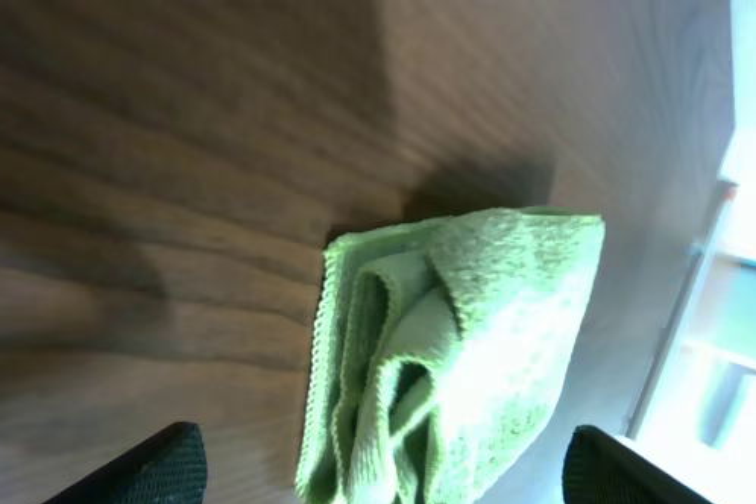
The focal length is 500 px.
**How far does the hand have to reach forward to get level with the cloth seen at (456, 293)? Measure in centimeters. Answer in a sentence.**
Along where the gripper points, the separation between its tips and the cloth seen at (456, 293) is 5.3 centimeters.

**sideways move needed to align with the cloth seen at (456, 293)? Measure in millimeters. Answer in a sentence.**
The arm's lateral step to align the jaws with the cloth seen at (456, 293) is 22 millimeters to the right.

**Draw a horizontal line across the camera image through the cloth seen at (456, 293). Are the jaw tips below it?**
Yes.

